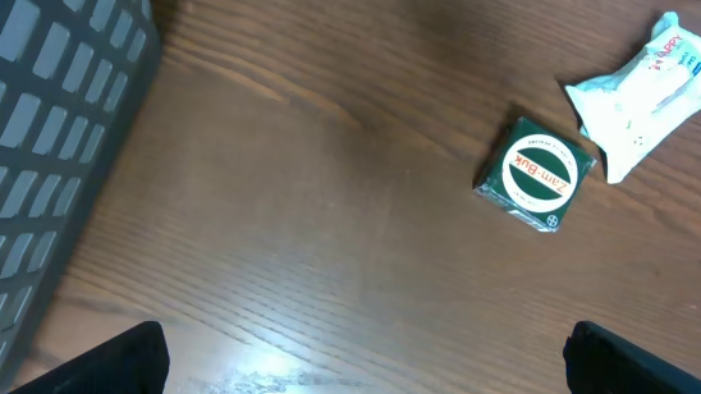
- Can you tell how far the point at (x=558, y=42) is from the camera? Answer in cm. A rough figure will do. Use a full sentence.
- The distance from the camera to the point at (x=558, y=42) is 33 cm.
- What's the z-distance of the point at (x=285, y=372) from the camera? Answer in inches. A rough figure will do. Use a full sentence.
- Seen from the camera, the point at (x=285, y=372) lies at a depth of 12 in.
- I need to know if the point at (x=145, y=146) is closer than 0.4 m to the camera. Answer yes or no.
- Yes
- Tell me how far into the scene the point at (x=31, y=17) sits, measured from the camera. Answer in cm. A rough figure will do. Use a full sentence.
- The range from the camera to the point at (x=31, y=17) is 18 cm.
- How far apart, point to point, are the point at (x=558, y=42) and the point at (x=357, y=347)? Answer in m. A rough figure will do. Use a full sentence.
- The point at (x=558, y=42) and the point at (x=357, y=347) sit about 0.29 m from each other.
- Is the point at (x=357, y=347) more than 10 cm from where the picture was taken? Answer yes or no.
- Yes
